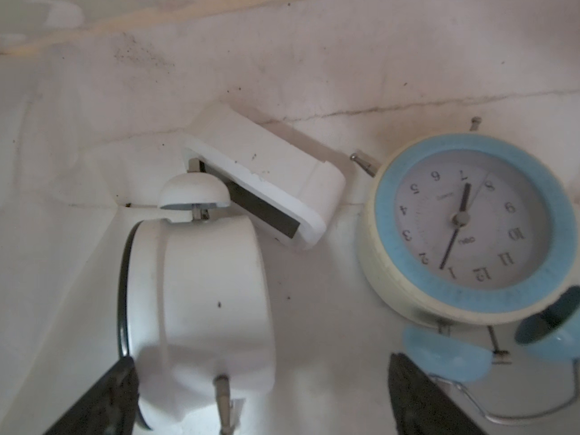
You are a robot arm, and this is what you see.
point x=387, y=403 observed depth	153mm
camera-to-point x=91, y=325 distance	162mm
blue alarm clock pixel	x=466, y=224
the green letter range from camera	not visible
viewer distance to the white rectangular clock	145mm
